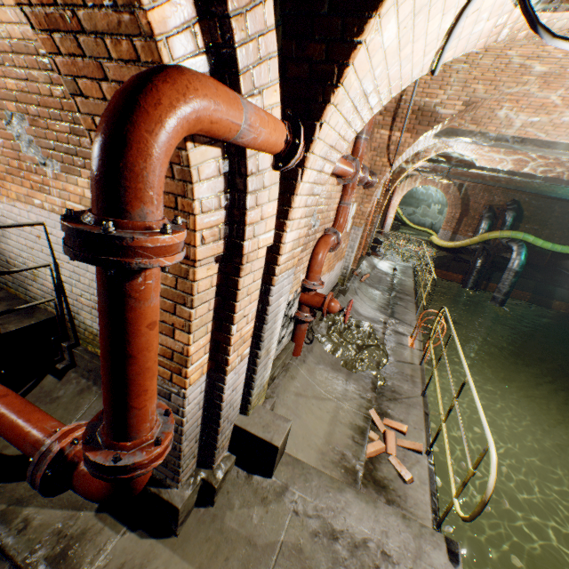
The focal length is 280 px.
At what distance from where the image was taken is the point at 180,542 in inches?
95.8

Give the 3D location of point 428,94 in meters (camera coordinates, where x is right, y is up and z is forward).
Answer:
(2.27, 3.00, 4.50)

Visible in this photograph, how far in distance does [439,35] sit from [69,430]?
343cm

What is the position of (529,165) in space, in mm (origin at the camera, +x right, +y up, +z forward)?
(7352, 3562, 8539)

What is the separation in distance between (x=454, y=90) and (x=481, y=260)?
14505 millimetres

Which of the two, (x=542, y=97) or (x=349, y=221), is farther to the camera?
(x=349, y=221)

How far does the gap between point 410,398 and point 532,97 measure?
4877 mm

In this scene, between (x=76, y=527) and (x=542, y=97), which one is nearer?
(x=76, y=527)

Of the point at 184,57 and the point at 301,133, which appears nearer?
the point at 184,57

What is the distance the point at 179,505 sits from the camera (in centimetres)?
234

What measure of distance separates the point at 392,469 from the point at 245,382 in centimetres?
223

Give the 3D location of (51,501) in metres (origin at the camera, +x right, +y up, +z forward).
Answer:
(-2.10, -1.96, 2.56)

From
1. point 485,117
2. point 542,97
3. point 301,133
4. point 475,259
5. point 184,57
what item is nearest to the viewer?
point 184,57

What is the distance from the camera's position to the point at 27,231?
11.2 feet

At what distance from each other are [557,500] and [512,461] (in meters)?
1.44

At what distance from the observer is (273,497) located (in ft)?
8.76

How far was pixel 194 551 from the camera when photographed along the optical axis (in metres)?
2.40

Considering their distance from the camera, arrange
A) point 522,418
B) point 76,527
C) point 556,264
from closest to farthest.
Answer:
point 76,527, point 522,418, point 556,264

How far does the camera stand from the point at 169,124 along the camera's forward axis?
920 mm

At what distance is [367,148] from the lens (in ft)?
18.0

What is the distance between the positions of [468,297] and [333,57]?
61.5ft

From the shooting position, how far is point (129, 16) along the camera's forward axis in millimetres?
1014

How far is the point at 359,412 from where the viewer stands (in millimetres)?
4043
